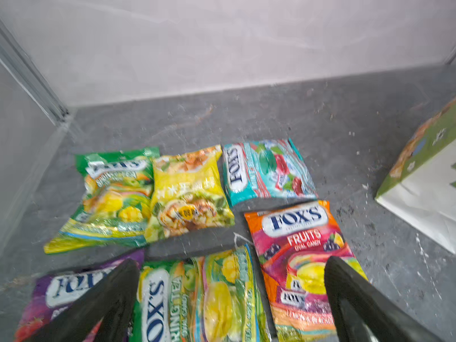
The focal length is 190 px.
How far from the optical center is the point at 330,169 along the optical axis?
35.5 cm

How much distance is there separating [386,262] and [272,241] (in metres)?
0.160

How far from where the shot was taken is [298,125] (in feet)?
1.398

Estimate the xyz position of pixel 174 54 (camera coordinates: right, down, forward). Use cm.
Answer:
(-13.2, -27.1, 46.2)

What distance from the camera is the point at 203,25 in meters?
0.428

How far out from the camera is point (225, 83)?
1.746 feet

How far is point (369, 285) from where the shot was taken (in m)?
0.074

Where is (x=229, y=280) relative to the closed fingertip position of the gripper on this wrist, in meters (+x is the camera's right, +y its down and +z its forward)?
(0.002, 0.074, 0.136)

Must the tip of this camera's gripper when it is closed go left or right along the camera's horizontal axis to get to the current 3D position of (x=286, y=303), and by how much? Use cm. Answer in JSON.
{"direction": "right", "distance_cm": 6.5}

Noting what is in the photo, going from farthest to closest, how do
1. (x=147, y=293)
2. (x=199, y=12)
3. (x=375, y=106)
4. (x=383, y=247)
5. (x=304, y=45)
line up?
(x=304, y=45) > (x=375, y=106) > (x=199, y=12) > (x=383, y=247) > (x=147, y=293)

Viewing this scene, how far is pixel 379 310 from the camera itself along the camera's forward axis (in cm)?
6.4

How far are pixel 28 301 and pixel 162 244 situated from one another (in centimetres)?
17.3

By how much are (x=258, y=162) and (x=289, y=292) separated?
17.6 centimetres

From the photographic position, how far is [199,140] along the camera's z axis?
411mm

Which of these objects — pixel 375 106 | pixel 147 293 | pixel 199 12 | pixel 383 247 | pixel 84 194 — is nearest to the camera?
pixel 147 293

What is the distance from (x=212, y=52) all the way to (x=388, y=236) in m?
0.500

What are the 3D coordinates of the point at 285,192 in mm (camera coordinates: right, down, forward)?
(90, 31, 299)

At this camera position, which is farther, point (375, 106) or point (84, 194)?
point (375, 106)

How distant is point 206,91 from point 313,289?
465 millimetres

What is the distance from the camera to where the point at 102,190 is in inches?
12.12

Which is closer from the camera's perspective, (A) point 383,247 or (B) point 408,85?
(A) point 383,247

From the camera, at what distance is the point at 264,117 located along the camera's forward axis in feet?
1.461

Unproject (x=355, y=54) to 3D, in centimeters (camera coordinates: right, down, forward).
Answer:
(36.9, -31.6, 53.0)

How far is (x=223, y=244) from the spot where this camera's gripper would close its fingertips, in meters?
0.200

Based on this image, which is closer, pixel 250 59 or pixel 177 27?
pixel 177 27

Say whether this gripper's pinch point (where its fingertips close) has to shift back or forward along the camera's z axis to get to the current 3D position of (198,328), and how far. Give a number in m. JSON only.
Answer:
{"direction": "forward", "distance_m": 0.114}

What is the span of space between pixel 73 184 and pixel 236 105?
375 mm
